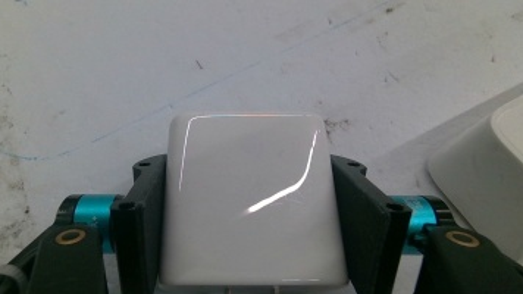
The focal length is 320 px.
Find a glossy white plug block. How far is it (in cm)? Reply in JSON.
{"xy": [253, 231], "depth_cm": 7.7}
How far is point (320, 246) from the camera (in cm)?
7.7
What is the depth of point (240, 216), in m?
0.078
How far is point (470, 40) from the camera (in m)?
0.141
